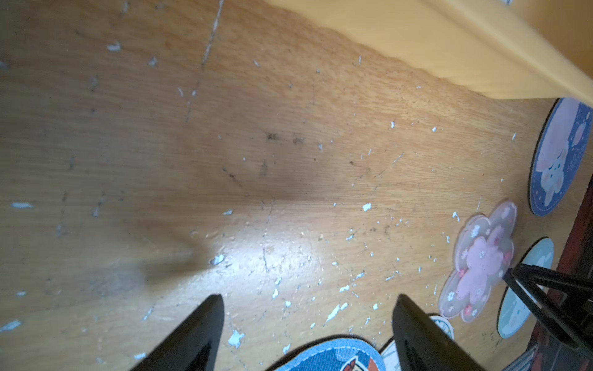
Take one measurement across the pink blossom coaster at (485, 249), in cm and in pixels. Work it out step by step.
Physical size: about 14.8 cm
Edge pixels: (463, 320), (498, 206)
Apparent size = sqrt((498 - 463)^2 + (320 - 206)^2) = 119 px
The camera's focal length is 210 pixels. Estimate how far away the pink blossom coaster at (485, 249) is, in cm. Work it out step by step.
Depth = focal length * physical size / apparent size = 210 * 14.8 / 119 = 26.1 cm
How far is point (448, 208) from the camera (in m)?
0.200
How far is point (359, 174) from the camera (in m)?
0.142
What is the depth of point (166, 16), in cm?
8.1
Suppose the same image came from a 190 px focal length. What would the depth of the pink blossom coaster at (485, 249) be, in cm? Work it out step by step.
Depth = focal length * physical size / apparent size = 190 * 14.8 / 119 = 23.6 cm
